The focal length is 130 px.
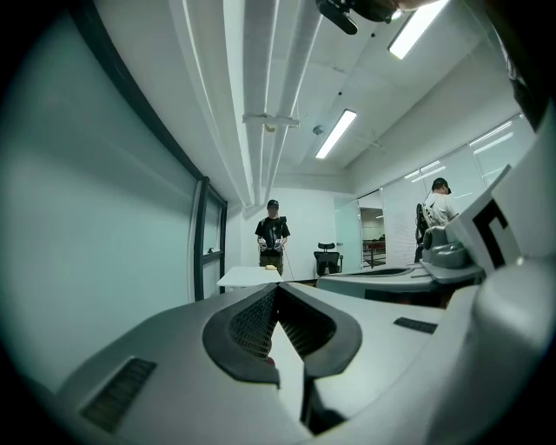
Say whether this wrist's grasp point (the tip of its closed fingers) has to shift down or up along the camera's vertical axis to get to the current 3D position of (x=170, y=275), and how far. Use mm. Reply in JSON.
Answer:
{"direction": "down", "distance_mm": 371}

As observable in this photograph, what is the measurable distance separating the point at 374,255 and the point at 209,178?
5354mm

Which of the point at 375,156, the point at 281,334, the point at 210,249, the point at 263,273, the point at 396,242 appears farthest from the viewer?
the point at 375,156

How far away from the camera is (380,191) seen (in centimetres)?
282.0

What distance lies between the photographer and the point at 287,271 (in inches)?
124.50

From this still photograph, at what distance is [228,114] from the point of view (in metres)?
0.771

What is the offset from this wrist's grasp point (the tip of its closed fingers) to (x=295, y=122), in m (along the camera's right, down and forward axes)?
(0.137, -0.790, 0.715)

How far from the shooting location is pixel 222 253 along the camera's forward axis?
2.114 m

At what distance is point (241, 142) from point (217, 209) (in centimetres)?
115.6

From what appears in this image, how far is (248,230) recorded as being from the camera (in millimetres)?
3245

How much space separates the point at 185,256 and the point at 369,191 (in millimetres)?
4192

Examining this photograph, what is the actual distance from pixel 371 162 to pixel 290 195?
244.2cm

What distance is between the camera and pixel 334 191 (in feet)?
12.079

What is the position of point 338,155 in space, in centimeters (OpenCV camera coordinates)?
(175.6, -188.9, 327.1)

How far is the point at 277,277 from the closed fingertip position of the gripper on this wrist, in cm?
132.4

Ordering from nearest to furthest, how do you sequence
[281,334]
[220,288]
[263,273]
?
[281,334] → [263,273] → [220,288]

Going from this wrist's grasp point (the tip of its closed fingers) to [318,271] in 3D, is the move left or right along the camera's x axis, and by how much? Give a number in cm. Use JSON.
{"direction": "right", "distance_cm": 93.1}

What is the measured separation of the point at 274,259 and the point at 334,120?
288.6cm

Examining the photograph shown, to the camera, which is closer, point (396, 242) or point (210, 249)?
point (210, 249)

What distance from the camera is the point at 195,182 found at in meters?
1.201

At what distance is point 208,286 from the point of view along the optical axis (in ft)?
5.247

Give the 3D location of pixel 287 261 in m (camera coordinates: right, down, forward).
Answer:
(0.298, 0.985, 3.204)

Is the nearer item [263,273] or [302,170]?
[263,273]

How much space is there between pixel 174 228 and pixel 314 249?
312.3 cm

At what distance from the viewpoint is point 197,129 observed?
2.097 feet

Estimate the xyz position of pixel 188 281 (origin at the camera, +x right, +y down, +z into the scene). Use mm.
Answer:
(-855, 577, 1075)

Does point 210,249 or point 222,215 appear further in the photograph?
point 222,215
